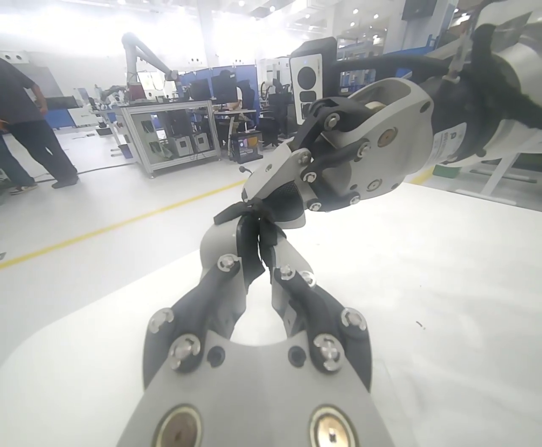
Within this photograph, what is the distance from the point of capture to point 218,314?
0.080 meters

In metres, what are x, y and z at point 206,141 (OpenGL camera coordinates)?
(-0.857, 1.260, -2.960)

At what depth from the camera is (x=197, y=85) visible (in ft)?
9.284

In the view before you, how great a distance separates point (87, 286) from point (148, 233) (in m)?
0.571

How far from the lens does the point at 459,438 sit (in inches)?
7.28

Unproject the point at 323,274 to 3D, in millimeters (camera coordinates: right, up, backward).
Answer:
(120, -101, -362)

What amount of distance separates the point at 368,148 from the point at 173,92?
365.5 cm

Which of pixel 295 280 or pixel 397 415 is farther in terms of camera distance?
pixel 397 415

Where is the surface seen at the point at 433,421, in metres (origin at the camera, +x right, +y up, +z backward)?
(0.179, -0.207, -0.196)

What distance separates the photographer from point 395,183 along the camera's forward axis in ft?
0.466

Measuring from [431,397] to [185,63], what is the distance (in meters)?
6.902

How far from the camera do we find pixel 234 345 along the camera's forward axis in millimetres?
62

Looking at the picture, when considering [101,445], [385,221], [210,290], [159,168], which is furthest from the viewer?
[159,168]

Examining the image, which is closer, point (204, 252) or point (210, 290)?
point (210, 290)

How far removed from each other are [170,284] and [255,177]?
33.5cm

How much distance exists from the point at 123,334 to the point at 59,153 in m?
3.537

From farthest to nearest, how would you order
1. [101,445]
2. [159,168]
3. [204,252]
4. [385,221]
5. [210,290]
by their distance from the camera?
[159,168]
[385,221]
[101,445]
[204,252]
[210,290]

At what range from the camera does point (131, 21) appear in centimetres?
457.0

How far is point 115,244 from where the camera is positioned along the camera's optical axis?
1.614 meters

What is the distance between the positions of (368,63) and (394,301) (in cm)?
32.6

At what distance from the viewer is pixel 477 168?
2093 millimetres

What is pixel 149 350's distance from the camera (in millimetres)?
64

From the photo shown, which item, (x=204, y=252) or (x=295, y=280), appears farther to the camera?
(x=204, y=252)
